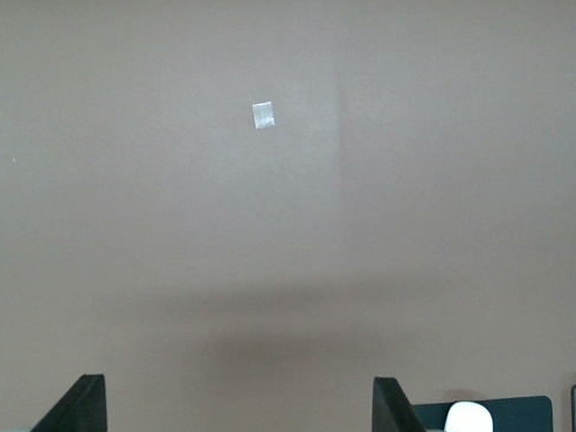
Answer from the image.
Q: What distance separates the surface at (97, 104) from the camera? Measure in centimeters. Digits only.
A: 55.5
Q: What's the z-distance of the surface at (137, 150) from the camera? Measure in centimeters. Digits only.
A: 55.9
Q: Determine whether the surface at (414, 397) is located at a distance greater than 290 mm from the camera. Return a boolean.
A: true
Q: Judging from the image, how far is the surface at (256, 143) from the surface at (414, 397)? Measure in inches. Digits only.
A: 14.9
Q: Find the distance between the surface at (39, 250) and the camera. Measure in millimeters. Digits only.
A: 568
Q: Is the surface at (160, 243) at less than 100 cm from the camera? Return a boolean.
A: true
